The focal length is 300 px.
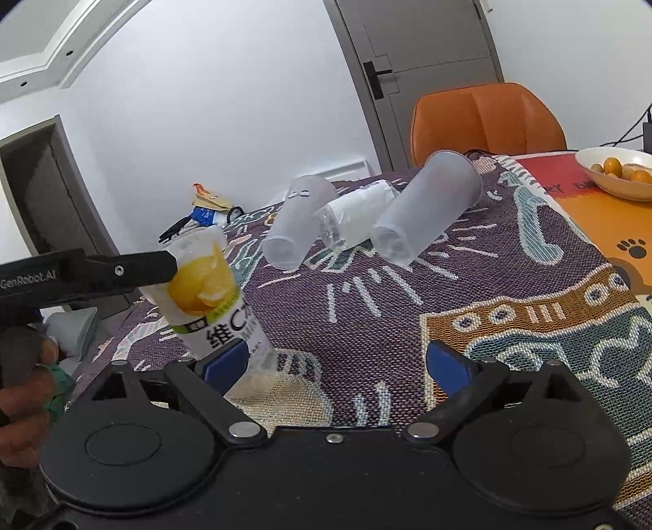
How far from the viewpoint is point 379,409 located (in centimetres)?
18.2

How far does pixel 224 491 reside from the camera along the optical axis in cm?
3.9

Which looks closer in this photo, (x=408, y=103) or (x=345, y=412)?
(x=345, y=412)

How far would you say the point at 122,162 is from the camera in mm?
1914

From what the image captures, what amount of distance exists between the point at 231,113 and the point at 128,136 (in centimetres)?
94.7

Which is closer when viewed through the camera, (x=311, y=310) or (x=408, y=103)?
(x=311, y=310)

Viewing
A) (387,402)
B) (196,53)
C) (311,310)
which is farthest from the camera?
(196,53)

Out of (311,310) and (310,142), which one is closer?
(311,310)

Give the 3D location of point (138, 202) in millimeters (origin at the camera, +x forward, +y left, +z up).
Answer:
(2106, 1631, 565)

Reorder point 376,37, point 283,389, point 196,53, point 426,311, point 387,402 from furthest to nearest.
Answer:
point 196,53 → point 376,37 → point 426,311 → point 283,389 → point 387,402

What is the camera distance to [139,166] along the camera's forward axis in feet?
6.333

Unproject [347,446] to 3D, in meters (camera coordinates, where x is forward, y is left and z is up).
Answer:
(0.053, -0.003, -0.035)

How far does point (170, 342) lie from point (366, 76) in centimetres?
167.8

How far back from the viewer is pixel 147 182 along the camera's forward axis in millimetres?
2004

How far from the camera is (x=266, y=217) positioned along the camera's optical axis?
24.92 inches

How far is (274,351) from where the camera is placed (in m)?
0.240

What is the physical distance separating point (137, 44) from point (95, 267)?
2.489 metres

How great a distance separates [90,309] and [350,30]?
6.966 feet

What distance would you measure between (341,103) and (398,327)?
66.10 inches

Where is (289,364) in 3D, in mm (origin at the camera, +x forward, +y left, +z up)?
(246, 37, -79)

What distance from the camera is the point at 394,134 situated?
63.90 inches

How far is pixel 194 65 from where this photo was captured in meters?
1.506

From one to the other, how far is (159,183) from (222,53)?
1.093 metres
